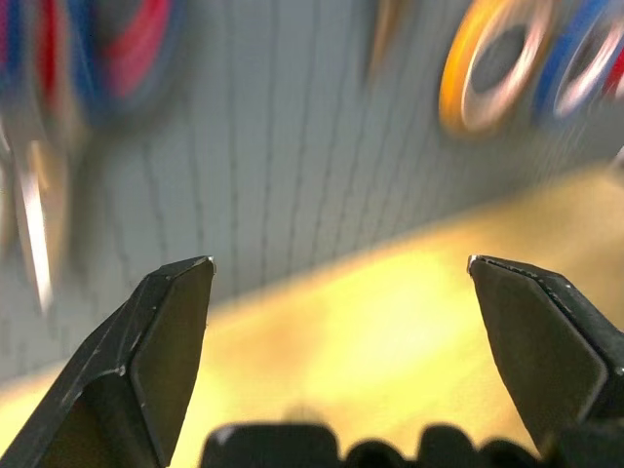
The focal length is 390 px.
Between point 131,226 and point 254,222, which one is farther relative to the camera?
point 254,222

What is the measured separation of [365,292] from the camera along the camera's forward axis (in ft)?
1.119

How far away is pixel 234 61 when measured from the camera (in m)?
0.196

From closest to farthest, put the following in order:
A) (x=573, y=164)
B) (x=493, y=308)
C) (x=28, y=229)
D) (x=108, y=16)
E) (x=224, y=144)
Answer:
(x=493, y=308), (x=108, y=16), (x=28, y=229), (x=224, y=144), (x=573, y=164)

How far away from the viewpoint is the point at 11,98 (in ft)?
0.469

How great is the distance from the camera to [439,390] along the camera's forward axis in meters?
0.285

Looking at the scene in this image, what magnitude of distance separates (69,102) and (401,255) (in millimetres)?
298

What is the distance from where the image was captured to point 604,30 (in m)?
0.300

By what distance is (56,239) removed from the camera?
0.634ft

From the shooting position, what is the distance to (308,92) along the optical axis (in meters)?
0.231

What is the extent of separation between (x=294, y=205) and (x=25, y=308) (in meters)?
0.187

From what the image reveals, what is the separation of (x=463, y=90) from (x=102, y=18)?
232mm

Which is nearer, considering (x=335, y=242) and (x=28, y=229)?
(x=28, y=229)

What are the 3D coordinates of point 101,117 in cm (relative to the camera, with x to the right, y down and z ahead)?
(-10.0, -5.6, 18.1)

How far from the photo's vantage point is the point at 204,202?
0.811 feet

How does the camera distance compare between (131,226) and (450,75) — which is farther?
(450,75)

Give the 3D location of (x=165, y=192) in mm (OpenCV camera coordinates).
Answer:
(-87, -26, 228)

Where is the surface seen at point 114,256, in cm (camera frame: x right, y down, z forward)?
(-12.5, 1.3, 24.1)

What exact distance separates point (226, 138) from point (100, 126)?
66mm

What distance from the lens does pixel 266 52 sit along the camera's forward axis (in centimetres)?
20.1

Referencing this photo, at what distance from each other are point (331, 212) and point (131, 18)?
20.1cm

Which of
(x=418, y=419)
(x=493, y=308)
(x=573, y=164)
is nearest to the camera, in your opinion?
(x=493, y=308)

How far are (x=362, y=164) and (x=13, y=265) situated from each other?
0.767ft
